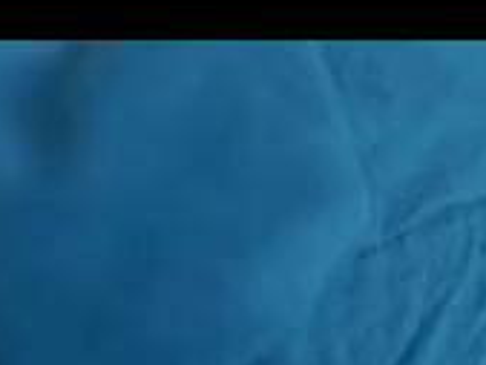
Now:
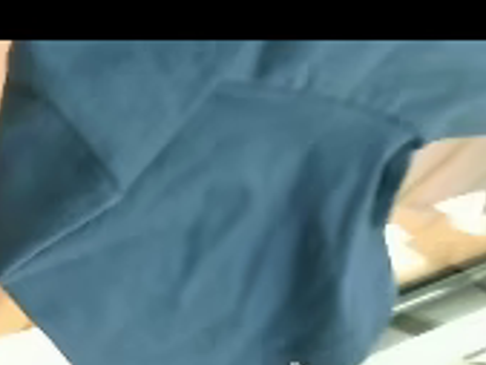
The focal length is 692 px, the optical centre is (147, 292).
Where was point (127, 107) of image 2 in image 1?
out of view
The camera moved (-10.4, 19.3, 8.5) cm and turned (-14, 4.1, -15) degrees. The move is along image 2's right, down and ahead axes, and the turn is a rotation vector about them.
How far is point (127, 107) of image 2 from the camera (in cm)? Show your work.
Match in image 1: out of view, so can't triangulate
Depth by eye ≈ 22.1 cm
